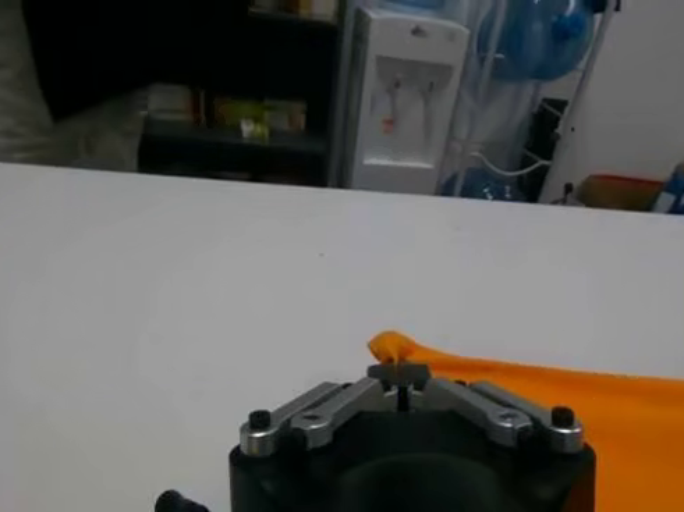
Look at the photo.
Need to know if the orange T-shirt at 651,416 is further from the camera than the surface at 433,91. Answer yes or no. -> no
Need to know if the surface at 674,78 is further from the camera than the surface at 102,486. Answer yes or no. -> yes
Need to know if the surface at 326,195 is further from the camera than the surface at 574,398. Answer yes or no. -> yes
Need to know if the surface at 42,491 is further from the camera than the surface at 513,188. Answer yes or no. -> no
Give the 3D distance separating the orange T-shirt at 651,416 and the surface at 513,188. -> approximately 153.3 cm
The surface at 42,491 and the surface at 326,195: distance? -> approximately 31.7 cm
